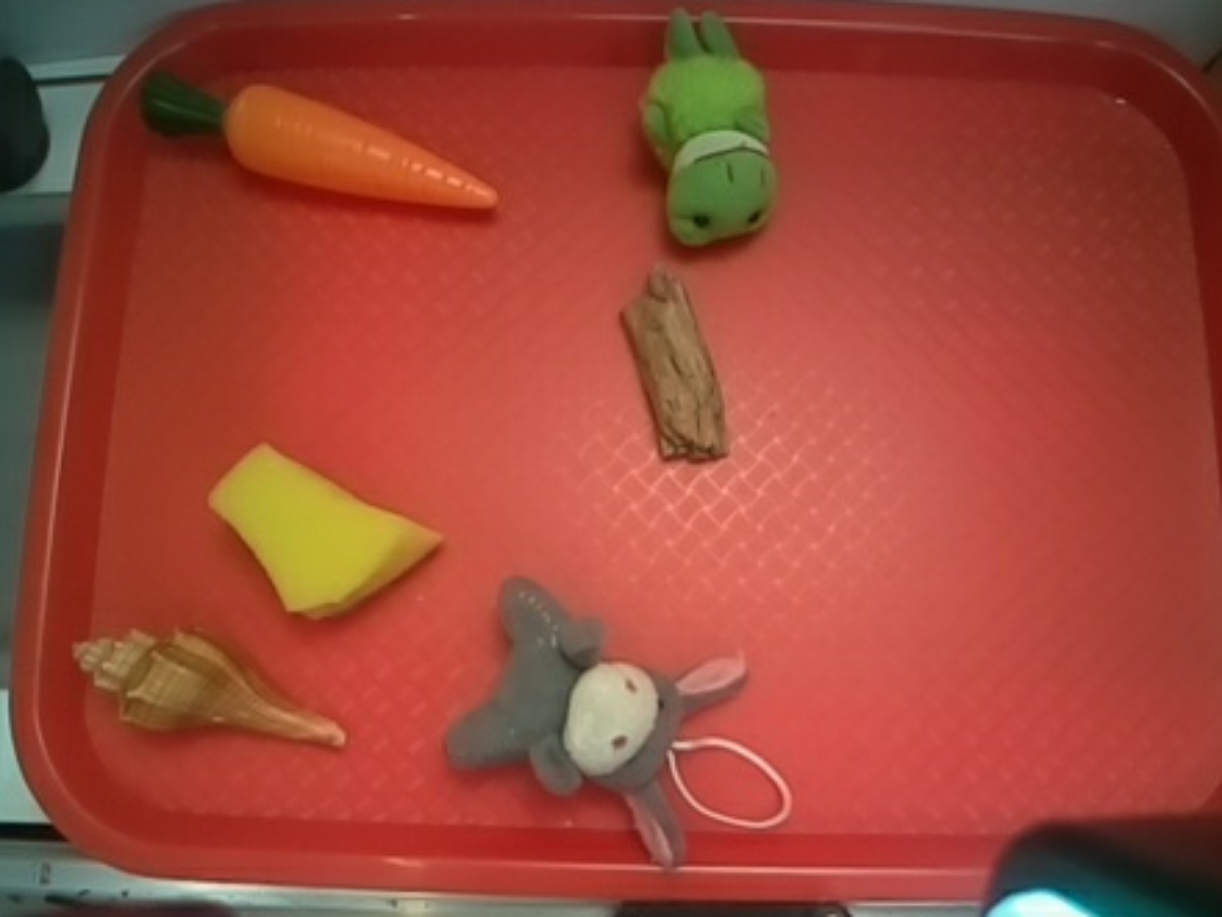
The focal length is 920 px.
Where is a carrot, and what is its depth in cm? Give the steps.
Location: (345, 148)
Edges: (305, 184), (332, 108)
Span in pixels = √((332 - 305)² + (184 - 108)²) = 81 px
Actual span ≈ 2.6 cm
Distance from the camera = focal length × actual span / span in pixels = 920 × 2.6 / 81 = 29.5 cm
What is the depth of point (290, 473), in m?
0.270
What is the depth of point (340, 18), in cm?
30.8
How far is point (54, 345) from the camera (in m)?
0.294
